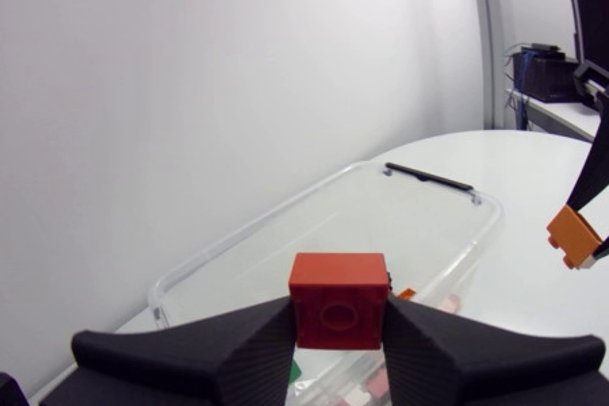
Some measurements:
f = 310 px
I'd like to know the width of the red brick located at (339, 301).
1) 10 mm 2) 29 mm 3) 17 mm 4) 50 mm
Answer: 2
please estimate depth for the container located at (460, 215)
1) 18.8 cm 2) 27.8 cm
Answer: 2
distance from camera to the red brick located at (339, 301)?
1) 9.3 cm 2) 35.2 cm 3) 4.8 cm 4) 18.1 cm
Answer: 1
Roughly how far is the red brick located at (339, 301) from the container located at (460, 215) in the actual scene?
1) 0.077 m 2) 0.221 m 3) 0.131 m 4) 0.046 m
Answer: 2
